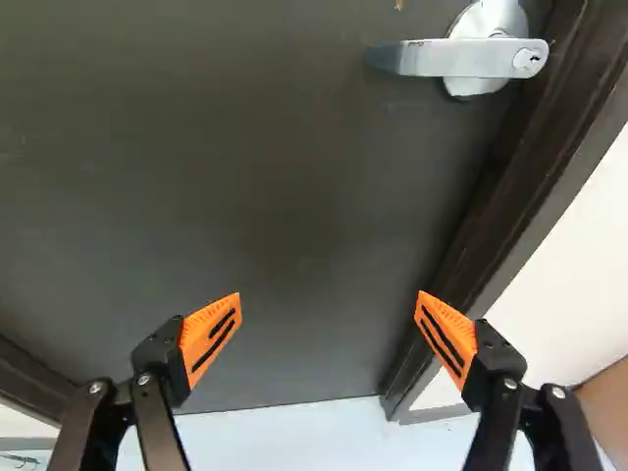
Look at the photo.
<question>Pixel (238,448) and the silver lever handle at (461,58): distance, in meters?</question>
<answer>1.027 m</answer>
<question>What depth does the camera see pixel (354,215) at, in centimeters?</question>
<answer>34.5 cm</answer>
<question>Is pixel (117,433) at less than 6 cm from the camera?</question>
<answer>no</answer>
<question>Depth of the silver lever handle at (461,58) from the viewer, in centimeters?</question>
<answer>17.8 cm</answer>
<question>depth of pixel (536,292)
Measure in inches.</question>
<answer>16.5 in</answer>
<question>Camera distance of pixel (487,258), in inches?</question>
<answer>12.9 in</answer>
